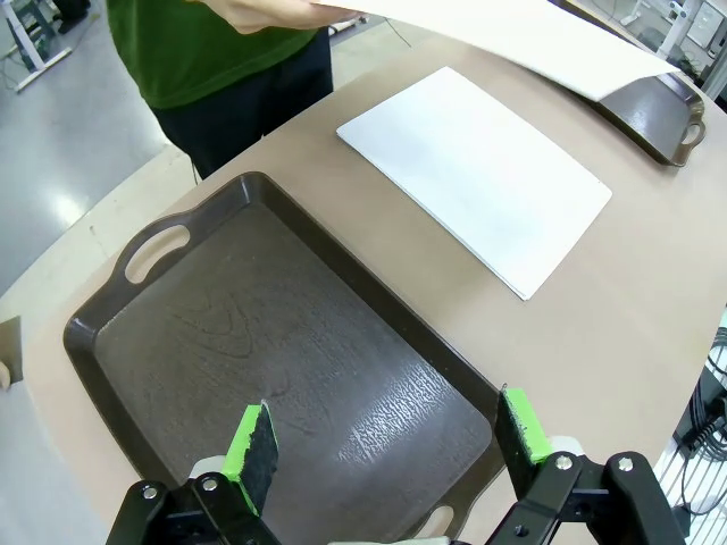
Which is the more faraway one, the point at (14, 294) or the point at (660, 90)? point at (14, 294)
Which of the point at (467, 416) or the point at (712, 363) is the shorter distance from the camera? point at (467, 416)
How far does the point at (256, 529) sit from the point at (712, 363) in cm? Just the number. 76.1
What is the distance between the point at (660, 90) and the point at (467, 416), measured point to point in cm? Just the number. 69.6
